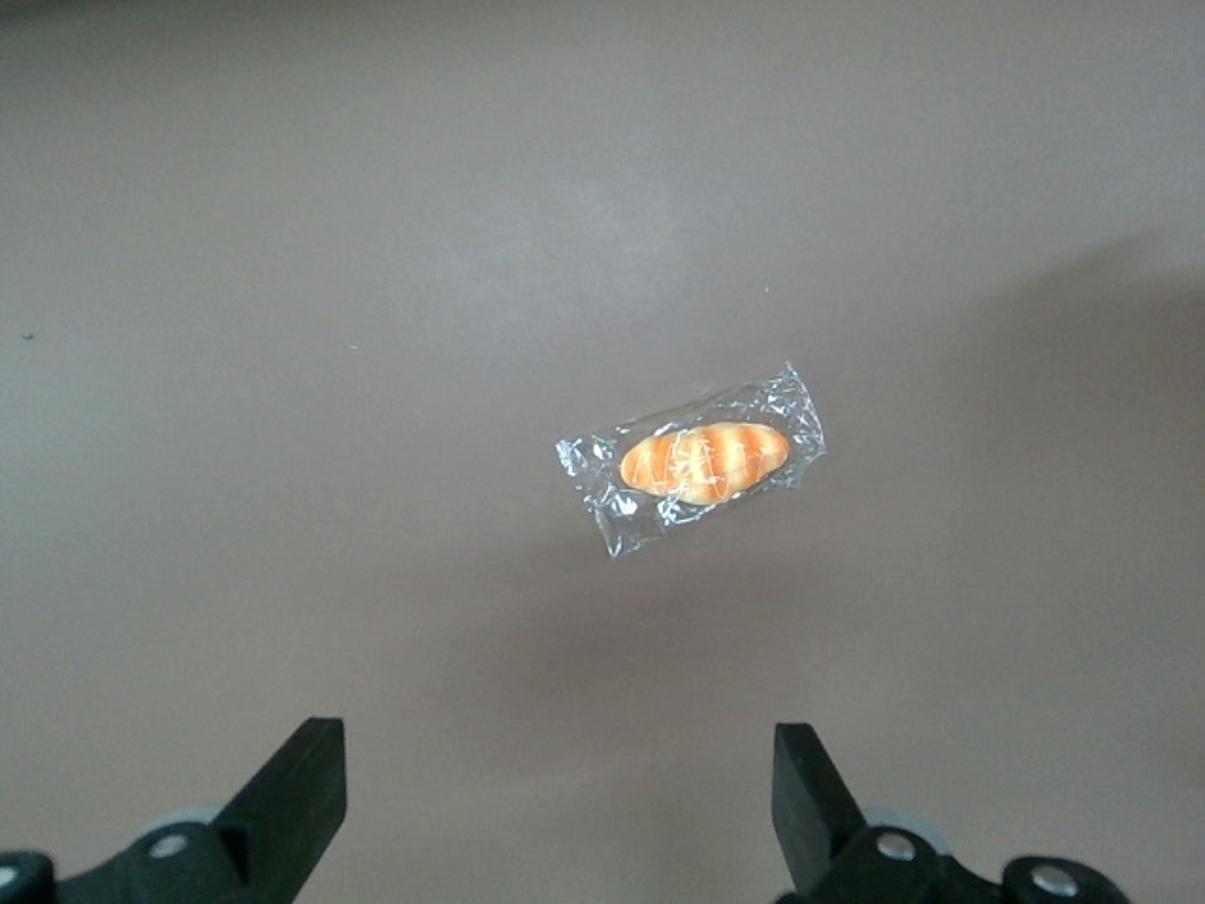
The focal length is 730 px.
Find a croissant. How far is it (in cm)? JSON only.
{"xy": [701, 466], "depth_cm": 56.8}
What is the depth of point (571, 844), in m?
0.644
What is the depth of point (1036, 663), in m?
0.617
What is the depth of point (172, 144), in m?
0.574
